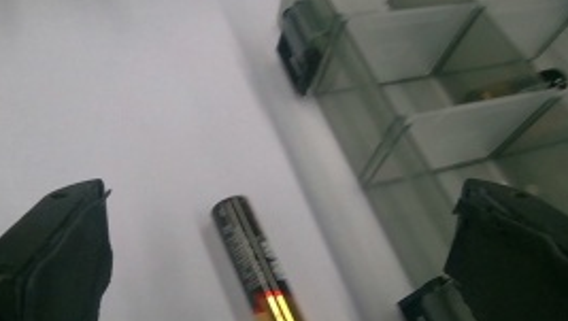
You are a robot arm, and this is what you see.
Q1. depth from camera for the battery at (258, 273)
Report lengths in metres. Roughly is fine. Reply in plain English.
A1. From the lens, the battery at (258, 273) is about 0.14 m away.

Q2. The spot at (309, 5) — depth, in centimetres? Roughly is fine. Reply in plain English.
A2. The range from the camera to the spot at (309, 5) is 18 cm.

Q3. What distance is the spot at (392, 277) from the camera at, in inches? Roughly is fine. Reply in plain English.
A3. The range from the camera to the spot at (392, 277) is 7 in.

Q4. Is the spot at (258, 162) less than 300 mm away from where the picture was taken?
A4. Yes.

